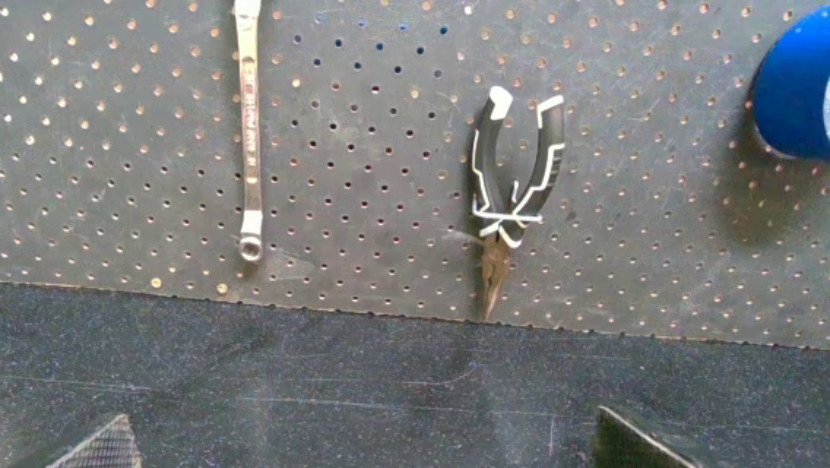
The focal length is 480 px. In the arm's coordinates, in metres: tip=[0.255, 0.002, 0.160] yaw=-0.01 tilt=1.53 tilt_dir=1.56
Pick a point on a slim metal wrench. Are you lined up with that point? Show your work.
Slim metal wrench: pixel (250, 41)
Spot straight below the gripper: below the picture
Error right in the picture ≈ -0.081 m
Error up in the picture ≈ 0.239 m
Picture right, in the arm's axes = (cos(yaw), sin(yaw)) = (cos(-0.01), sin(-0.01)) = (1.000, -0.010)
Picture up, in the arm's axes = (-sin(yaw), cos(yaw)) = (0.010, 1.000)
Move = error right × picture right + error up × picture up = -0.081 × (1.000, -0.010) + 0.239 × (0.010, 1.000) = (-0.079, 0.240) m
Goal = tip + move = (0.255, 0.002) + (-0.079, 0.240) = (0.176, 0.242) m
Length of the move = √((-0.079)² + 0.240²) = 0.253 m
Lined up (within 0.02 m)? 0.253 ≥ 0.02, so no
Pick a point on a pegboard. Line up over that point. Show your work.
Pegboard: pixel (67, 154)
Spot straight below the gripper: below the picture
Error right in the picture ≈ -0.212 m
Error up in the picture ≈ 0.245 m
Picture right, in the arm's axes = (cos(yaw), sin(yaw)) = (cos(-0.01), sin(-0.01)) = (1.000, -0.010)
Picture up, in the arm's axes = (-sin(yaw), cos(yaw)) = (0.010, 1.000)
Move = error right × picture right + error up × picture up = -0.212 × (1.000, -0.010) + 0.245 × (0.010, 1.000) = (-0.210, 0.247) m
Goal = tip + move = (0.255, 0.002) + (-0.210, 0.247) = (0.045, 0.249) m
Length of the move = √((-0.210)² + 0.247²) = 0.324 m
Already lined up (within 0.02 m)? 0.324 ≥ 0.02, so no
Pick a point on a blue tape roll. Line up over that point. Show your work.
Blue tape roll: pixel (792, 81)
Spot straight below the gripper: below the picture
Error right in the picture ≈ 0.244 m
Error up in the picture ≈ 0.249 m
Picture right, in the arm's axes = (cos(yaw), sin(yaw)) = (cos(-0.01), sin(-0.01)) = (1.000, -0.010)
Picture up, in the arm's axes = (-sin(yaw), cos(yaw)) = (0.010, 1.000)
Move = error right × picture right + error up × picture up = 0.244 × (1.000, -0.010) + 0.249 × (0.010, 1.000) = (0.246, 0.247) m
Goal = tip + move = (0.255, 0.002) + (0.246, 0.247) = (0.501, 0.249) m
Length of the move = √(0.246² + 0.247²) = 0.349 m
Already lined up (within 0.02 m)? 0.349 ≥ 0.02, so no
